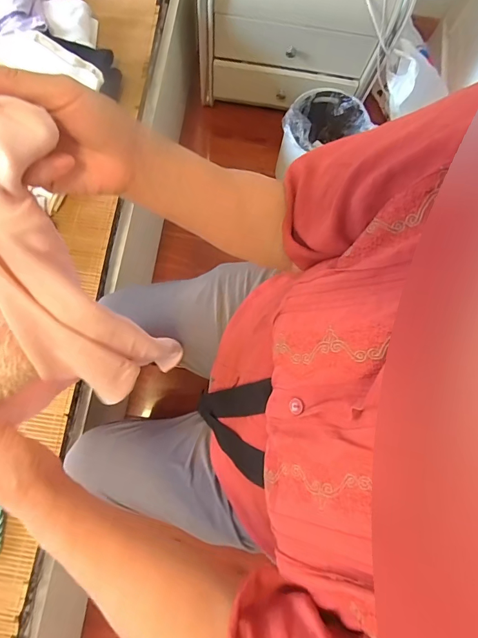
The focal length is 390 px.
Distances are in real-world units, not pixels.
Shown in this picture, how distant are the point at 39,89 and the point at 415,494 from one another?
0.34 meters

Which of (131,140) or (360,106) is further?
(360,106)

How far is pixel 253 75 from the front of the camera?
3.454 feet

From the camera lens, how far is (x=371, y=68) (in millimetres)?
974

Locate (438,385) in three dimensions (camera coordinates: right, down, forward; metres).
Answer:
(0.124, 0.040, 0.256)

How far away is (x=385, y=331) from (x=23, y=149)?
249 mm

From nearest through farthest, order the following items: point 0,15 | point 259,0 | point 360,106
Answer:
1. point 0,15
2. point 259,0
3. point 360,106

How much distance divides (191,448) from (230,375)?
15.7 cm

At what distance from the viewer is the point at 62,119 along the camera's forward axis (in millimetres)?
235

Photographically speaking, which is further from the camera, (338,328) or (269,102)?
(269,102)

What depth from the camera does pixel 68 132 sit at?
24.3 centimetres

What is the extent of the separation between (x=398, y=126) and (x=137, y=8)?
0.83 meters

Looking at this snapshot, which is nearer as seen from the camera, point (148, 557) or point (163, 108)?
point (148, 557)

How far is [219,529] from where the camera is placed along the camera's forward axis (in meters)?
0.52

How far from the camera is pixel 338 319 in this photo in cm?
28.8

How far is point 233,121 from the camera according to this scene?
1238mm

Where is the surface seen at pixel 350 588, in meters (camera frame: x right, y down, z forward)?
(0.066, 0.159, 0.254)

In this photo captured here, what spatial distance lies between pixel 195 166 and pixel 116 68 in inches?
23.90

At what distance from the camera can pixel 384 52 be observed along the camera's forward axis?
36.15 inches

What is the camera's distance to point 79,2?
0.73m

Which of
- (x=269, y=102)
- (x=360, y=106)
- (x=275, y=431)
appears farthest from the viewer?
(x=269, y=102)

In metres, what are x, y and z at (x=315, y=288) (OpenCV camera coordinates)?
(0.061, -0.027, 0.316)

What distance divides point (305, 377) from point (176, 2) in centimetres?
107.2
